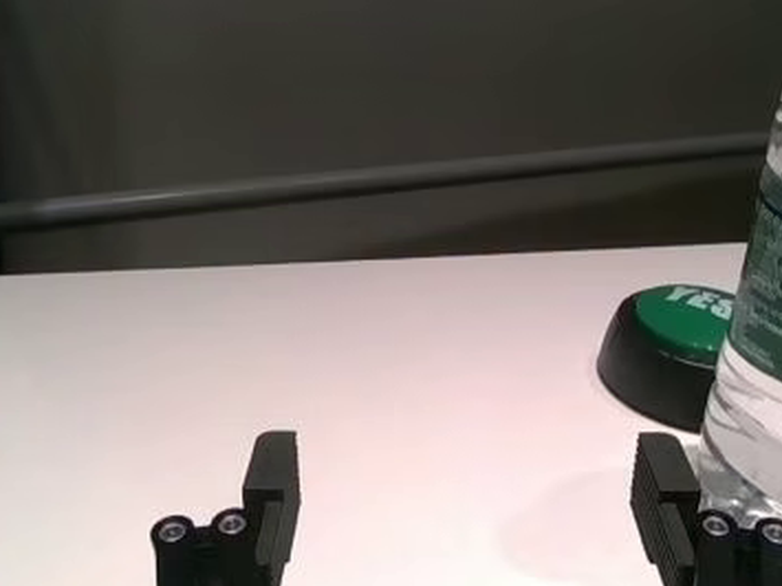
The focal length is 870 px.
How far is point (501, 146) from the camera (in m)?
1.067
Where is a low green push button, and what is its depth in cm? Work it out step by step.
Location: (666, 333)
Endpoints: (643, 412), (679, 284)
Span in the image = √((679 − 643)² + (412 − 284)²) = 133 px
Real span ≈ 6.1 cm
Distance = focal length × real span ÷ span in the image = 870 × 6.1 ÷ 133 = 39.9 cm
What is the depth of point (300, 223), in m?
1.011
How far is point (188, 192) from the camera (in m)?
0.731
